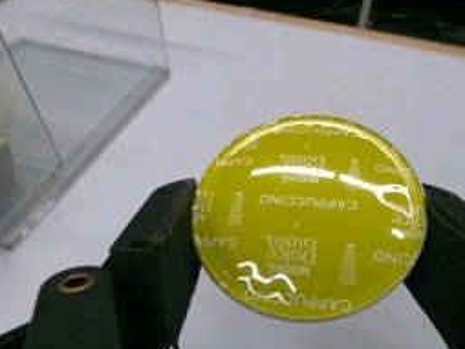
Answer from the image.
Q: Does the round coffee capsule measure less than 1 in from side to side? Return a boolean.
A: false
